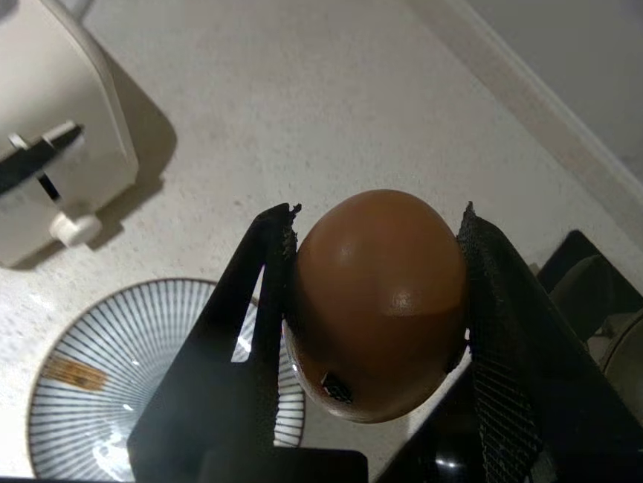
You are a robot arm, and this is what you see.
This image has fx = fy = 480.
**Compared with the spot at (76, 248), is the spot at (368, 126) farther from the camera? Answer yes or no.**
yes

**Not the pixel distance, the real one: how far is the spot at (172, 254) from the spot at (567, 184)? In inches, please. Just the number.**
16.6

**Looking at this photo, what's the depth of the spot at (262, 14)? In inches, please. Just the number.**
19.0

